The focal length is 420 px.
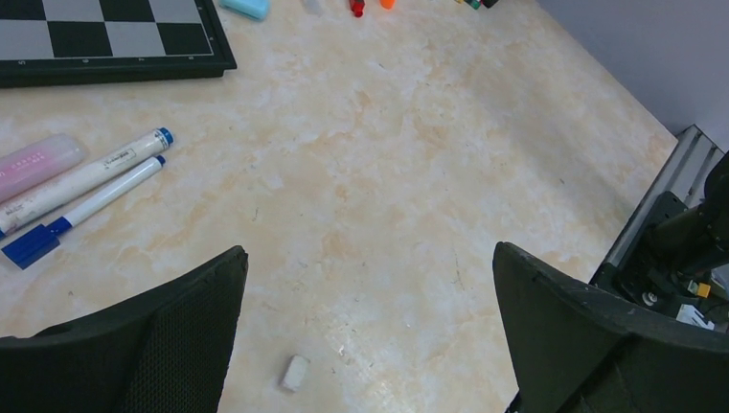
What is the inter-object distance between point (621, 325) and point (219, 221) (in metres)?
0.266

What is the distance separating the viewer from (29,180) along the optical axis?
0.831 feet

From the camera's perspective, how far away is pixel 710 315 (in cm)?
43.3

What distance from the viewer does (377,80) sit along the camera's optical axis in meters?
0.423

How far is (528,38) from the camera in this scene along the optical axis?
0.580 meters

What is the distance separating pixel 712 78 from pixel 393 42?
50.0 centimetres

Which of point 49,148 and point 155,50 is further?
point 155,50

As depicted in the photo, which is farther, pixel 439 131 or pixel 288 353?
pixel 439 131

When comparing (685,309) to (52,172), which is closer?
(52,172)

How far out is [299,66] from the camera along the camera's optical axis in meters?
0.393

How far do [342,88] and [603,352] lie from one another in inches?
14.12

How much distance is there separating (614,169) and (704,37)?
275 millimetres

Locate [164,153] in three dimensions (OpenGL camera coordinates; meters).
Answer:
(-0.147, 0.039, -0.304)

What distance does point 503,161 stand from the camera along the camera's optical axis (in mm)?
435

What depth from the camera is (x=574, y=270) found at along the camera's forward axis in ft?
1.307

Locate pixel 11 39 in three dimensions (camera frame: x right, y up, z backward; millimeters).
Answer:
(-239, 113, -279)

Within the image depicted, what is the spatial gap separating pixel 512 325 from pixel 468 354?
0.206 metres

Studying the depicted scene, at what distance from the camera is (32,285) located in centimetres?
23.9

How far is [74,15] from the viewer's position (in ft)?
1.003

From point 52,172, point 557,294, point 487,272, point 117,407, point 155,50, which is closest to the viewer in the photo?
point 117,407

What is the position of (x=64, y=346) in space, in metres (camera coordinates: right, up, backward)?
(-0.048, -0.022, -0.066)

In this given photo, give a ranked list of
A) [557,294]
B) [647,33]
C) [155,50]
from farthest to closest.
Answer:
[647,33], [155,50], [557,294]

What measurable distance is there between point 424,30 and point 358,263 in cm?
32.1
